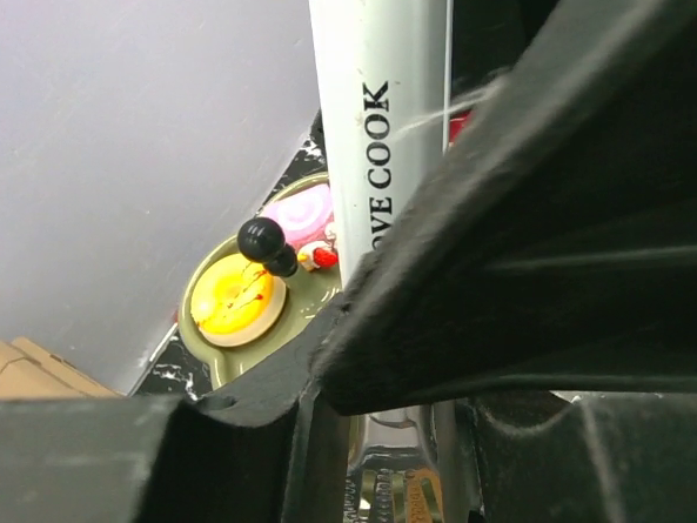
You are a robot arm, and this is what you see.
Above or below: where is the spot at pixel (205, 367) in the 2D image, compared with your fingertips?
In the 2D image, the spot at pixel (205, 367) is below the fingertips.
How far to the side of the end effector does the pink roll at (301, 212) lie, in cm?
For the pink roll at (301, 212): 6.9 centimetres to the left.
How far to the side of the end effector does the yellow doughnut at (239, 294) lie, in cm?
For the yellow doughnut at (239, 294): 10.7 centimetres to the left.
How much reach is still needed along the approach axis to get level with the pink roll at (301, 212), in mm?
Looks like 170 millimetres.
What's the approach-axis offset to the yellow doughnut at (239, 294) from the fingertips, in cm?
11.3 centimetres or so.
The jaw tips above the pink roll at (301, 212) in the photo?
No.
